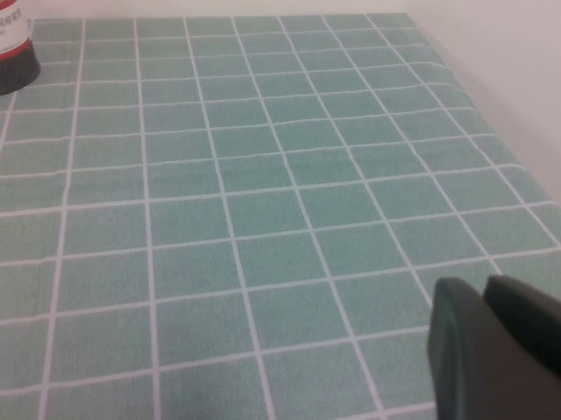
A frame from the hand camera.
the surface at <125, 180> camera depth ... 311 millimetres
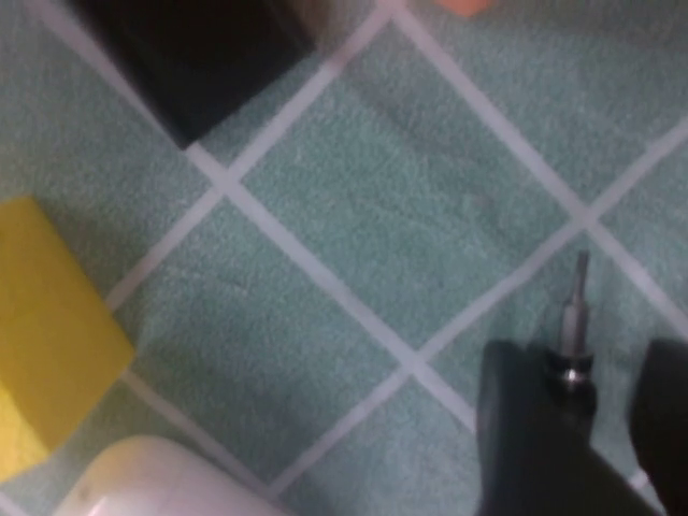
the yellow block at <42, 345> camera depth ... 114 millimetres
